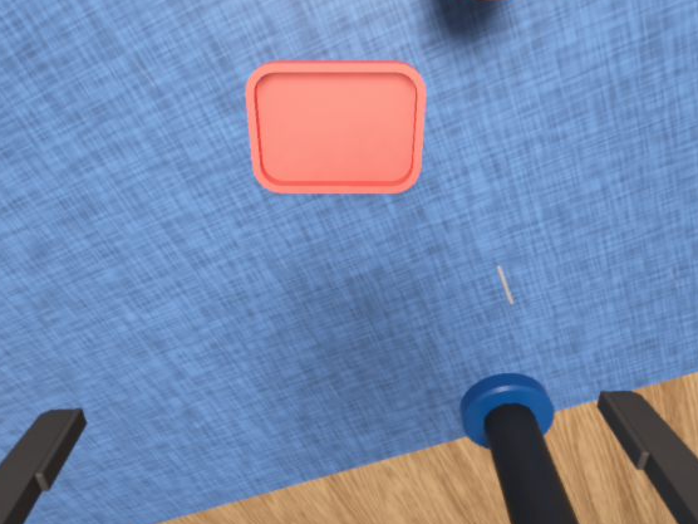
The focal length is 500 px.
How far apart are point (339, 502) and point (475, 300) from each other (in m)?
1.35

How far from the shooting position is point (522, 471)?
42.2cm

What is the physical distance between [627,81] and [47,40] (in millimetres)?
414

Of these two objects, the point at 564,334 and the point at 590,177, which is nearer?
the point at 590,177

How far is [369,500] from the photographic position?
158.7cm

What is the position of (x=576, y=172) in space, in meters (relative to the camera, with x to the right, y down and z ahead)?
(0.179, -0.070, 0.393)

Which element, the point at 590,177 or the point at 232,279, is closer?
the point at 590,177

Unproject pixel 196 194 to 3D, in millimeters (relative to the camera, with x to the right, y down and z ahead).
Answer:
(-124, -55, 406)

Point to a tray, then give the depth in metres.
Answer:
(335, 126), 0.374 metres

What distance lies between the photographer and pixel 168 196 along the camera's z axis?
16.02 inches

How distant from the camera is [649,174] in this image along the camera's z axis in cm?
39.2

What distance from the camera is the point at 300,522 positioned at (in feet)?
5.40

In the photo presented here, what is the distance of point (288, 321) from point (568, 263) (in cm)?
25.4

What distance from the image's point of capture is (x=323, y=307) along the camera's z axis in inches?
18.07

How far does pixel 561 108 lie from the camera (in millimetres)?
368

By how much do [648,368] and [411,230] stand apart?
0.28 m

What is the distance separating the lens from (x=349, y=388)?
0.51 meters
